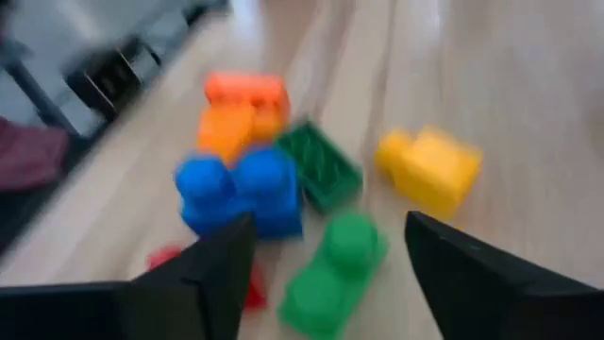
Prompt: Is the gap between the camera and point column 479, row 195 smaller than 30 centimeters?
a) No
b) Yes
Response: b)

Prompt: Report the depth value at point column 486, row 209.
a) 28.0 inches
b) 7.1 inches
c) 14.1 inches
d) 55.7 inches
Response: b)

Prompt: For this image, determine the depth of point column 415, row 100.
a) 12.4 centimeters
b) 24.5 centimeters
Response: b)

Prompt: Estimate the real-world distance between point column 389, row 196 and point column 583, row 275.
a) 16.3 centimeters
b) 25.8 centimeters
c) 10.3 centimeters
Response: c)

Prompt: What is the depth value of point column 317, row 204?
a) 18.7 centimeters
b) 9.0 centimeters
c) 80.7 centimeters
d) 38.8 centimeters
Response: a)

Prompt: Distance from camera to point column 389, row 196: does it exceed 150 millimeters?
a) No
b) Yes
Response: b)

